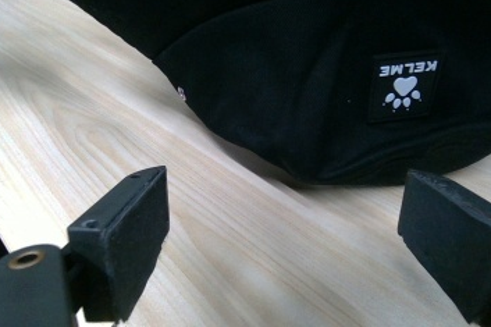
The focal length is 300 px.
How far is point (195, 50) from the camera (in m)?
0.139
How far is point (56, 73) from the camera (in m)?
0.275
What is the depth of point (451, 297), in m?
0.078
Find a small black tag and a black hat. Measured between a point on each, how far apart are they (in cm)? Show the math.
Small black tag: at (405, 71), depth ≈ 12.7 cm
Black hat: at (366, 86), depth ≈ 12.9 cm
Difference in the image plane ≈ 1.7 cm
Depth difference = 12.9 - 12.7 = 0.2 cm
Distance = √(difference in the image plane² + depth difference²) = √(1.7² + 0.2²) = 1.7 cm
